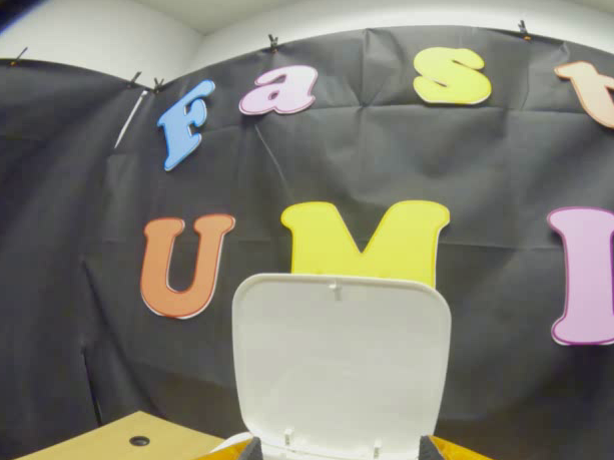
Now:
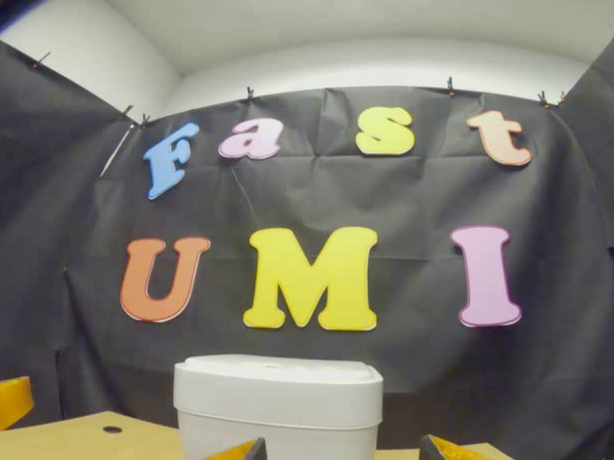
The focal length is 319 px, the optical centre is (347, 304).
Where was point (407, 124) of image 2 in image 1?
[478, 68]
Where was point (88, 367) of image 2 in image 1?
[118, 366]
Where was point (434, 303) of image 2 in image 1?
[521, 308]
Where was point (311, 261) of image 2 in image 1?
[360, 245]
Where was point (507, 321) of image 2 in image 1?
[607, 339]
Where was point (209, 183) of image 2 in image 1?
[231, 148]
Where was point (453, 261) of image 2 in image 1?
[549, 252]
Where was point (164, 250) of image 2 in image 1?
[184, 231]
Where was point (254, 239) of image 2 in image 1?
[287, 216]
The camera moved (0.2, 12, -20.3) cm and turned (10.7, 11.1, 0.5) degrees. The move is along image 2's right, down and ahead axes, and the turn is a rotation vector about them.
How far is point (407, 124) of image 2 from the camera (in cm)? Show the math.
Same point in image 1: (478, 68)
Lens distortion: too large to triangulate
Depth by eye ≈ 91.3 cm
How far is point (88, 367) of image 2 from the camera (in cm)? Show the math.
Same point in image 1: (118, 366)
Lens distortion: too large to triangulate
Depth by eye ≈ 81.8 cm
